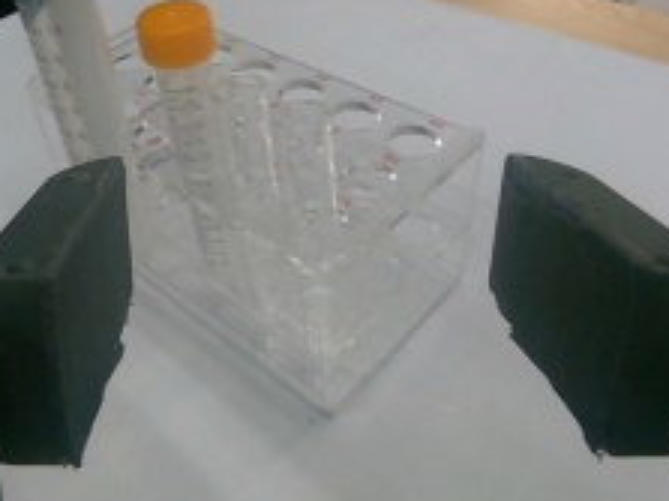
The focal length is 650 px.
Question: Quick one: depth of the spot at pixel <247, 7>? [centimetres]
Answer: 43.1 cm

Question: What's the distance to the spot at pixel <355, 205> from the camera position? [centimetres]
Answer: 19.2 cm

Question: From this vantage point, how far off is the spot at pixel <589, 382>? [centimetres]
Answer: 8.3 cm

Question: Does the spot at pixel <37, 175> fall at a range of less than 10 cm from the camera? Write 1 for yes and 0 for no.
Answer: 0

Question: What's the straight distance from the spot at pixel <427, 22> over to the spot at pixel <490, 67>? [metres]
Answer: 0.063 m

